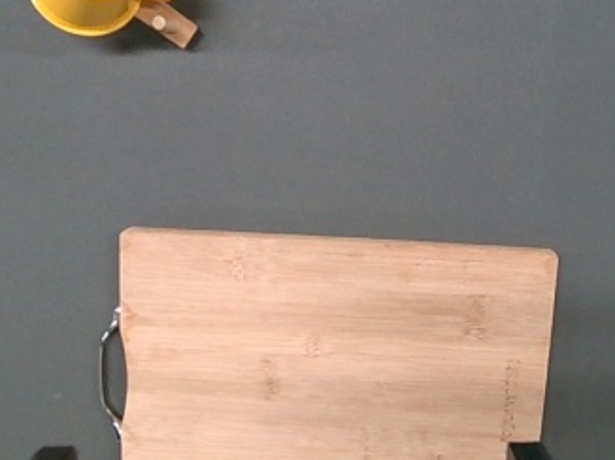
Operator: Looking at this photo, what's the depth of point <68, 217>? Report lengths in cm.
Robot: About 57.7cm
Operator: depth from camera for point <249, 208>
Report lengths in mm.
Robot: About 565mm
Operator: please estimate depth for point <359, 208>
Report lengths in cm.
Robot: About 55.8cm
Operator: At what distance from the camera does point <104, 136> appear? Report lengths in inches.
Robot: About 22.2in
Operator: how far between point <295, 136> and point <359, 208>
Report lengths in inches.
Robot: About 2.9in
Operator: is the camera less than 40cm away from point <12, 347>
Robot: No
